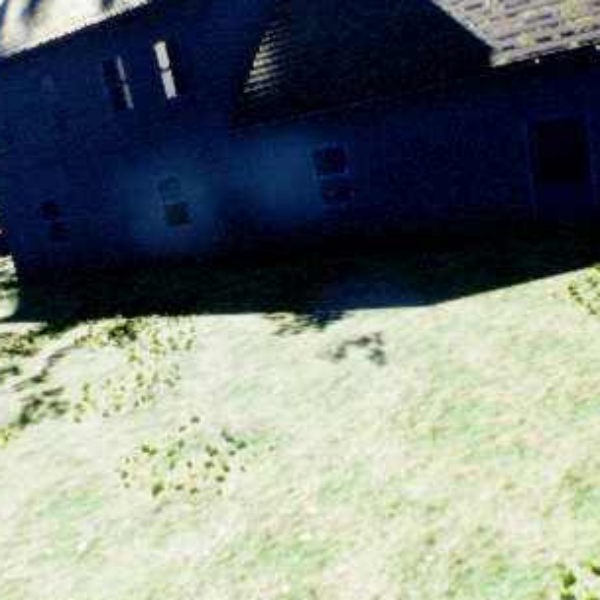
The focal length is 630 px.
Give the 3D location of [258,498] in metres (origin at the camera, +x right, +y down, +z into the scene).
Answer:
(-0.39, 1.76, 5.74)

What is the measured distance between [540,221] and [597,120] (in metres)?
2.48

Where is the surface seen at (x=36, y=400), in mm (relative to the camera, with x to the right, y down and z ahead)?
(-3981, 1479, 9284)

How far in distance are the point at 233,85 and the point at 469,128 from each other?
6152 mm

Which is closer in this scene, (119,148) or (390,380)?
(390,380)

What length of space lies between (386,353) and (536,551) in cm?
413

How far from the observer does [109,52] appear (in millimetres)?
16930

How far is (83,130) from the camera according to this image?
1822 cm

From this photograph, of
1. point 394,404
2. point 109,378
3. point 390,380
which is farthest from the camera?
point 109,378

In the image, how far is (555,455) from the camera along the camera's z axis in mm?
5584

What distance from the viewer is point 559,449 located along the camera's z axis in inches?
223

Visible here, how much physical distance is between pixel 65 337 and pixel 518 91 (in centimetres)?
1048

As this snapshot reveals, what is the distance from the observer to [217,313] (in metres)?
12.0

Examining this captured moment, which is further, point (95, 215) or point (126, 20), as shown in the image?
point (95, 215)

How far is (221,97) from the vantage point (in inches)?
626

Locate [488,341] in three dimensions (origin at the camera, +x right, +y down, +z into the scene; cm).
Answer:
(237, 50, 824)

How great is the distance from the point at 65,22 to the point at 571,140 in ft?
51.4

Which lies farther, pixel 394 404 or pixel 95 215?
pixel 95 215

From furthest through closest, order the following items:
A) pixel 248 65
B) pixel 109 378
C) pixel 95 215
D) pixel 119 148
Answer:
pixel 95 215 → pixel 119 148 → pixel 248 65 → pixel 109 378

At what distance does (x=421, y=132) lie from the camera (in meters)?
14.1

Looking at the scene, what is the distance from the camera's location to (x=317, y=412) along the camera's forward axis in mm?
7192

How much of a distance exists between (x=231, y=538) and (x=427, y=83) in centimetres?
1101

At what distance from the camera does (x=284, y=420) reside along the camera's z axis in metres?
7.16
